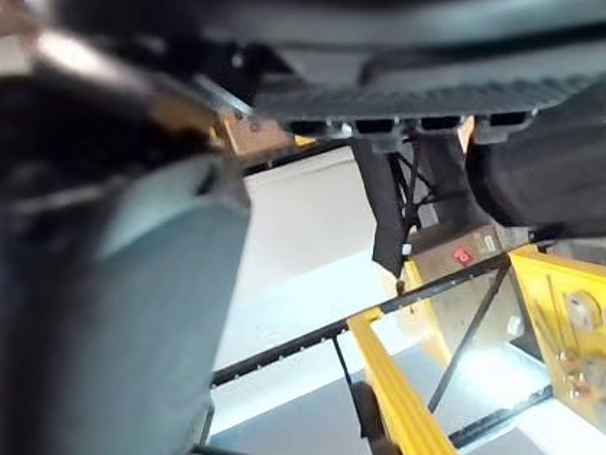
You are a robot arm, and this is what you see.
Which one is deeper in the image, the spot at pixel (421, 7) or the spot at pixel (318, 96)?
the spot at pixel (318, 96)

From the camera, how far is the spot at pixel (103, 234)?
4.6 cm

how far away is the spot at pixel (214, 257) from the camera in this shot
6.7 cm

Distance of the spot at pixel (587, 57) from the lens?
5.2 cm

What's the distance to the spot at pixel (382, 38) from the camera position?
4.9 cm

Say how far the spot at pixel (318, 96) is from the spot at pixel (41, 120).
3.6 cm

From where this photo was taken, how far away is the spot at pixel (41, 120)?
4.9 cm

Please determine how far apart the spot at pixel (587, 57) and the spot at pixel (382, 38) are.
2.8 cm

